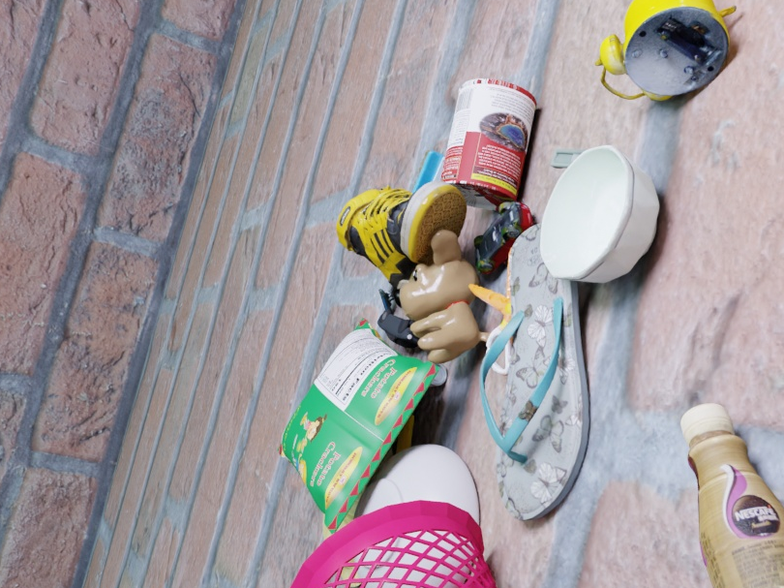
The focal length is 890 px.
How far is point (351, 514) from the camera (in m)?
1.042
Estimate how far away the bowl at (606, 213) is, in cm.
74.9
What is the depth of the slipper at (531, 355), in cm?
77.8
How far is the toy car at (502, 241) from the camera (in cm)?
92.7
